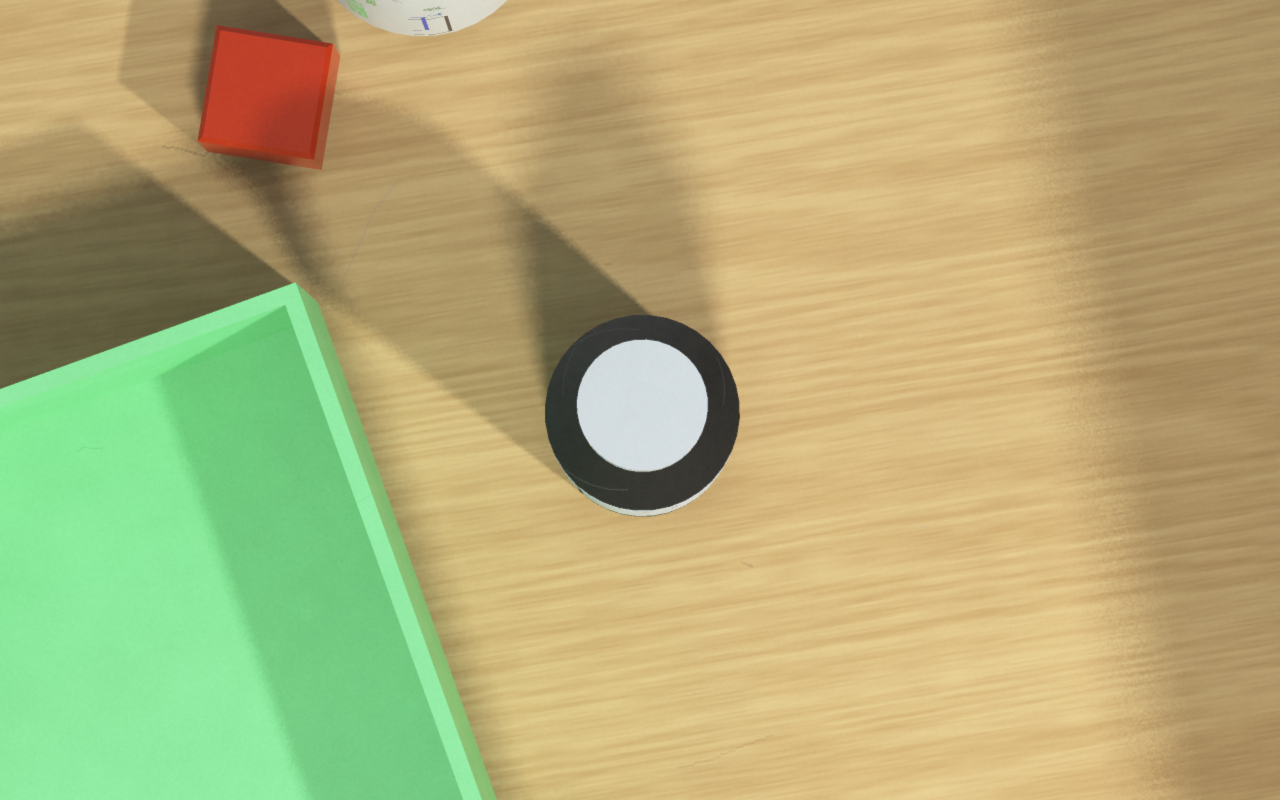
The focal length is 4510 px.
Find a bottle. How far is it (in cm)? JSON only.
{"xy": [642, 414], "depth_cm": 103.4}
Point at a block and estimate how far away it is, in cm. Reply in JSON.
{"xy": [269, 97], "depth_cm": 114.1}
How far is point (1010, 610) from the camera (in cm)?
116.6
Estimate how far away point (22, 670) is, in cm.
116.2
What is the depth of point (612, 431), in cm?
103.4
